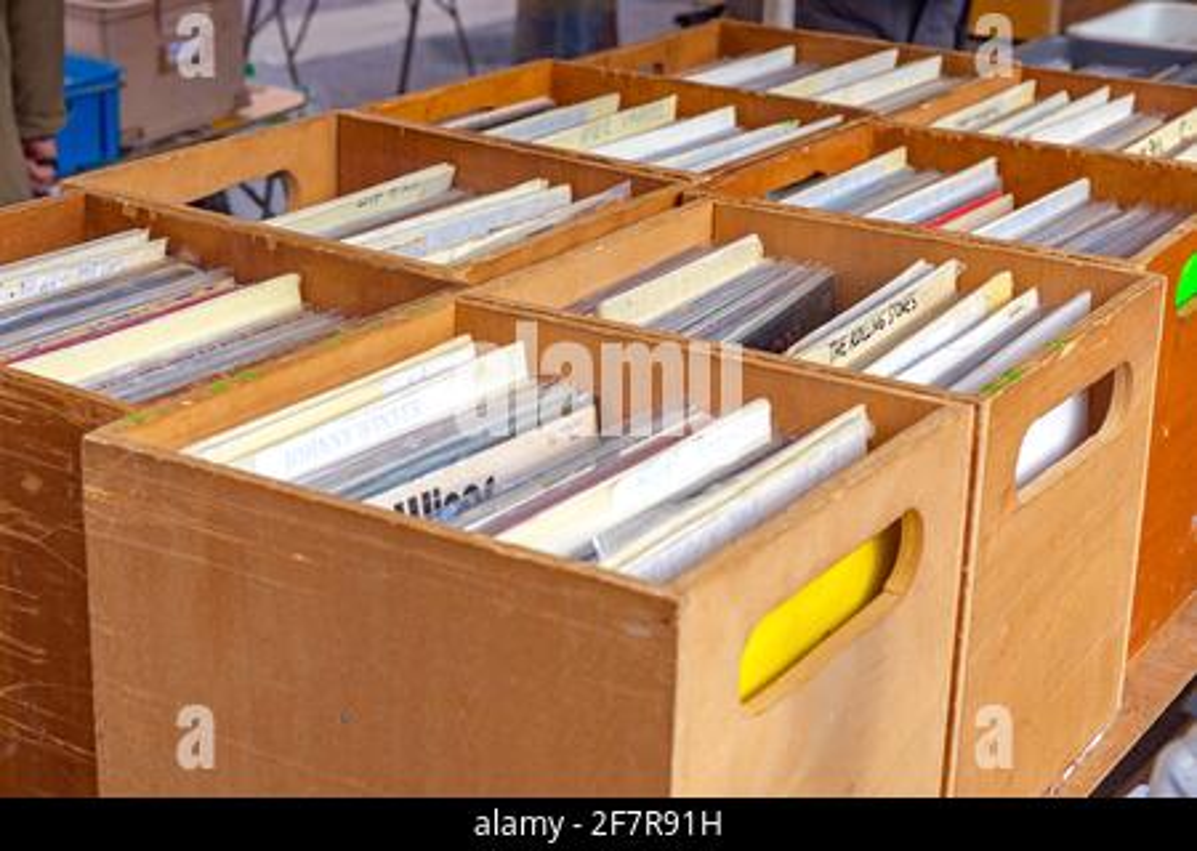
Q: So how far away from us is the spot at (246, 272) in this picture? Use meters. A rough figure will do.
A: 2.47
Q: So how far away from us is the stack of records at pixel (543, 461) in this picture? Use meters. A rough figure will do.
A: 2.10
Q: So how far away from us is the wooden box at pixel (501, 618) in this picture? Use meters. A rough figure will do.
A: 1.78
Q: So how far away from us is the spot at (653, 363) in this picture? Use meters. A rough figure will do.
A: 2.17
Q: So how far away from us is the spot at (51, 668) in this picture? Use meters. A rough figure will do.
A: 2.22
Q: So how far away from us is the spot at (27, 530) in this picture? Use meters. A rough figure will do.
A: 2.19
